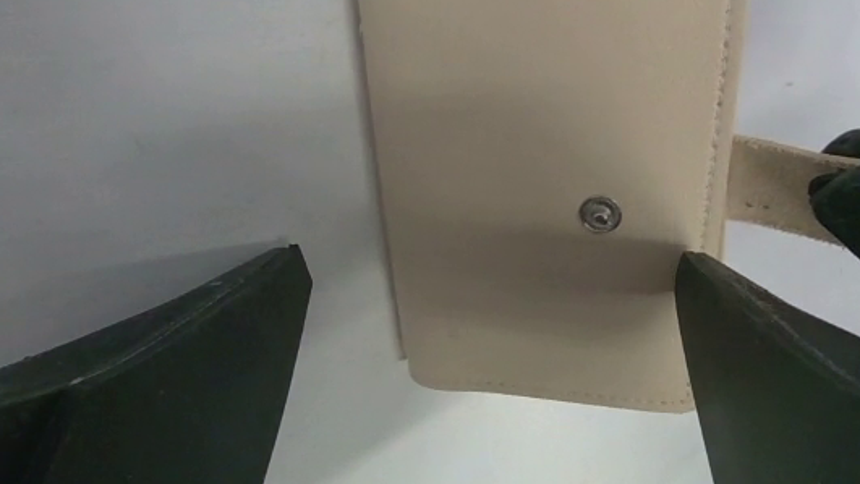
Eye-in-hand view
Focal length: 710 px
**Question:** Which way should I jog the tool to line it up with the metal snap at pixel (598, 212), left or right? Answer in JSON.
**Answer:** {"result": "right"}

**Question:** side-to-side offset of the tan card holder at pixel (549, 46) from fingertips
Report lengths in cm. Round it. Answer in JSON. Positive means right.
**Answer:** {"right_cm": 1}

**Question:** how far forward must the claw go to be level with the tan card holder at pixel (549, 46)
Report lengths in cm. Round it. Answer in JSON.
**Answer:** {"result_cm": 3}

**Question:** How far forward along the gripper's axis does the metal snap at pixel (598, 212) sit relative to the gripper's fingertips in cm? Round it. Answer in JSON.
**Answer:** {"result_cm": 1}

